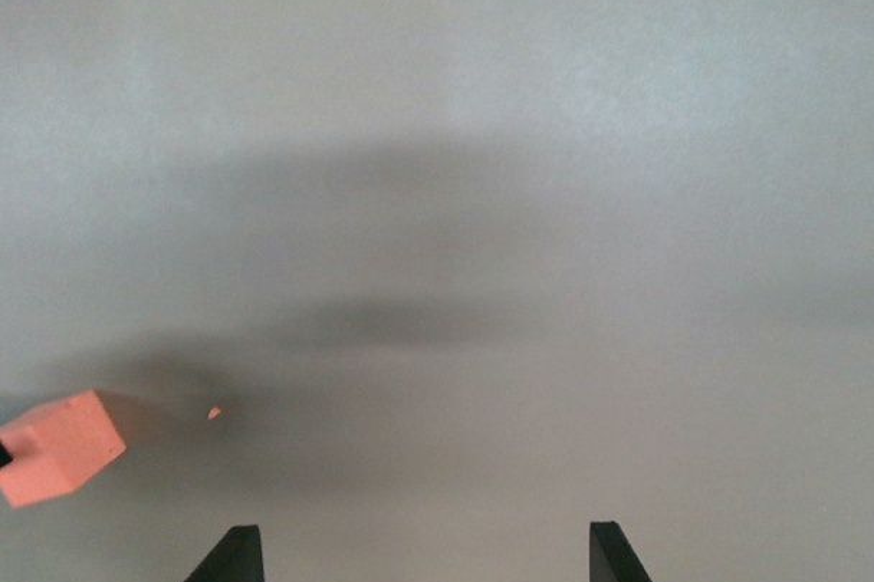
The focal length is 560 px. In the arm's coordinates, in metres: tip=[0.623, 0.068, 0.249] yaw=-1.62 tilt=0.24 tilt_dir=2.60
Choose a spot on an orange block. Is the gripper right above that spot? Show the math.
Orange block: pixel (65, 439)
Going straight down, the gripper lands at: (486, 297)
Error right in the picture ≈ -0.319 m
Error up in the picture ≈ -0.105 m
Picture right, in the arm's axes = (cos(yaw), sin(yaw)) = (cos(-1.62), sin(-1.62)) = (-0.049, -0.999)
Picture up, in the arm's axes = (-sin(yaw), cos(yaw)) = (0.999, -0.049)
Move = error right * picture right + error up * picture up = -0.319 * (-0.049, -0.999) + (-0.105) * (0.999, -0.049) = (-0.089, 0.324) m
Goal = tip + move = (0.623, 0.068) + (-0.089, 0.324) = (0.534, 0.392) m
Length of the move = sqrt((-0.089)^2 + 0.324^2) = 0.336 m
Lined up (within 0.02 m)? 0.336 >= 0.02, so no
